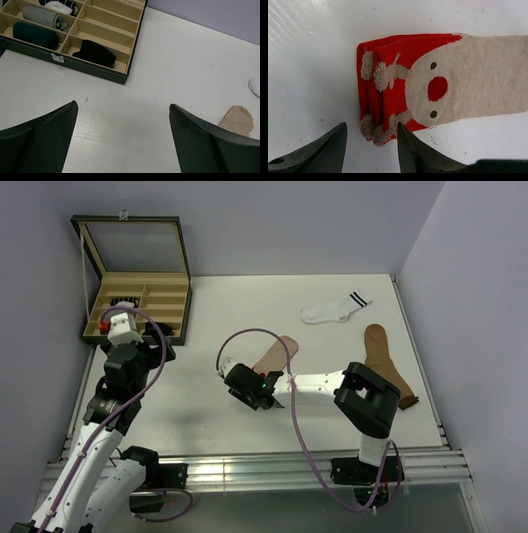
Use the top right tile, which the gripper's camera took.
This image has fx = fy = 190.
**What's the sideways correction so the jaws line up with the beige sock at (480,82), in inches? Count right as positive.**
4.1

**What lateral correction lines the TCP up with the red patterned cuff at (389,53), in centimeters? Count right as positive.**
1.2

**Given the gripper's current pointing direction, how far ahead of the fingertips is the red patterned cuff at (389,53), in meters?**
0.024

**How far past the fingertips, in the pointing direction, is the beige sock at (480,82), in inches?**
2.1

